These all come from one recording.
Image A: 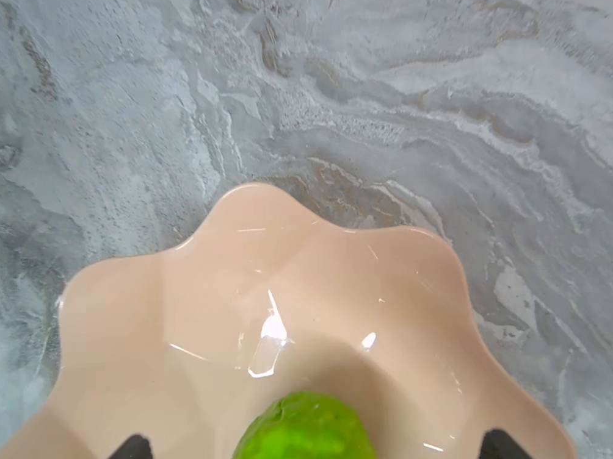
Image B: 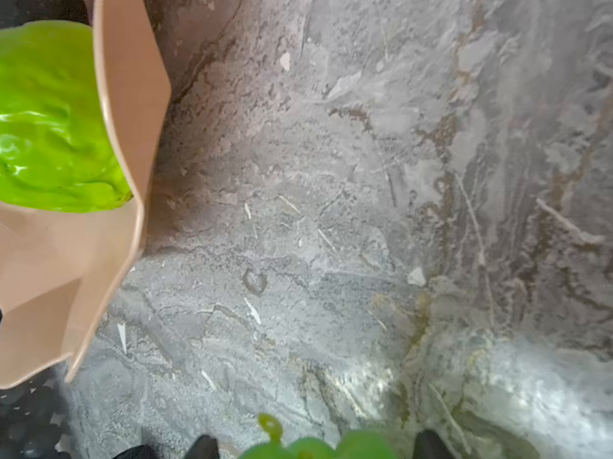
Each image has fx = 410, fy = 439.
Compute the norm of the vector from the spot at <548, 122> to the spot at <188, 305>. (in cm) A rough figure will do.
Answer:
18 cm.
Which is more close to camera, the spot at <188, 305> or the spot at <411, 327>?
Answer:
The spot at <411, 327>.
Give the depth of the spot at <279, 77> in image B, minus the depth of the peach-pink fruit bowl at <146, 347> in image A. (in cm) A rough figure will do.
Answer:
-8 cm.
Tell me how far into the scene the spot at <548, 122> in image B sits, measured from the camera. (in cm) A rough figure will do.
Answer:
10 cm.
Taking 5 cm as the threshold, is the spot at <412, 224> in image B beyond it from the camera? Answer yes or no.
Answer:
Yes.
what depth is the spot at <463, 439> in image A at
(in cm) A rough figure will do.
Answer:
20 cm.
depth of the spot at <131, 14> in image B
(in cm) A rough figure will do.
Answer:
12 cm.
